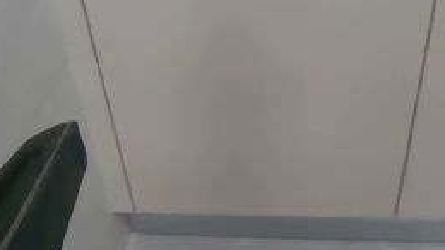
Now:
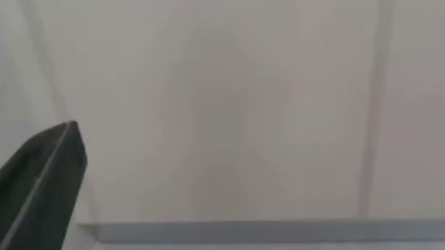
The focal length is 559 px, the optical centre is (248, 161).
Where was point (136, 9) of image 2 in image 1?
[186, 3]
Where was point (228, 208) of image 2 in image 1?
[264, 202]
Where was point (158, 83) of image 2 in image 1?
[203, 76]
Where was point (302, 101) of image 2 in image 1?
[343, 99]
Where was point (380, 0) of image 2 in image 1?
[428, 1]
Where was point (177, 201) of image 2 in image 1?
[214, 194]
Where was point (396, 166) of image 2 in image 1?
[433, 168]
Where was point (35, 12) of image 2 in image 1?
[88, 4]
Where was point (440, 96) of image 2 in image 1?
out of view
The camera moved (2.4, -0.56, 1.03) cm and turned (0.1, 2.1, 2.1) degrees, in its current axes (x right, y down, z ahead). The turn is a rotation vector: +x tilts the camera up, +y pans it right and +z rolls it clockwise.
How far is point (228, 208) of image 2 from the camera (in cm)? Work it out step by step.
In image 1: (264, 202)
Lens distortion: small
Corrected for the turn = (264, 202) rotated by (-0.1, -2.1, -2.1) degrees = (245, 203)
Parallax in x = 245 - 228 = 17 px
Pixels from centre = 245 - 248 = -3 px
Depth = (focal length * move right - pixels from centre * move ahead) / parallax = (559 * 2.4 - (-3) * 1.03) / 17 = (1341.6 - (-3.09)) / 17 = 1344.69 / 17 = 79.1 cm
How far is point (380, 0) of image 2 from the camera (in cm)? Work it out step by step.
In image 1: (428, 1)
Lens distortion: small
Corrected for the turn = (428, 1) rotated by (-0.1, -2.1, -2.1) degrees = (400, -2)
Parallax in x = 400 - 380 = 20 px
Pixels from centre = 400 - 248 = 152 px
Depth = (focal length * move right - pixels from centre * move ahead) / parallax = (559 * 2.4 - 152 * 1.03) / 20 = (1341.6 - 156.56) / 20 = 1185.04 / 20 = 59.3 cm
